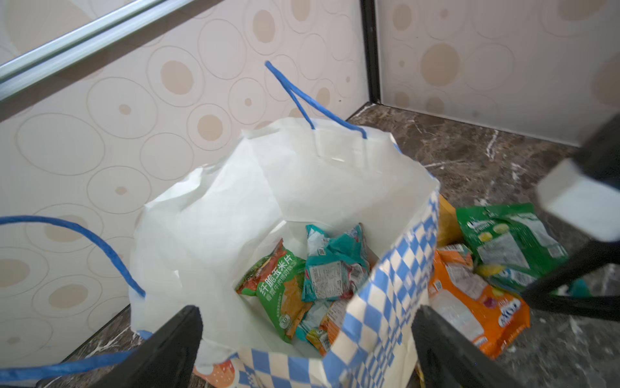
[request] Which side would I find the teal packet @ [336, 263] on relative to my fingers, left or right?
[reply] Right.
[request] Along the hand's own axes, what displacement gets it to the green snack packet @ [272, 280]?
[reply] 0.063 metres to the left, 0.214 metres down and 0.215 metres forward.
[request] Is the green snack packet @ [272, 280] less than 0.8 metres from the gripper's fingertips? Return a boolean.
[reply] True
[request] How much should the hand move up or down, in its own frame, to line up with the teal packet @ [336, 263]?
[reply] 0.163 metres down.
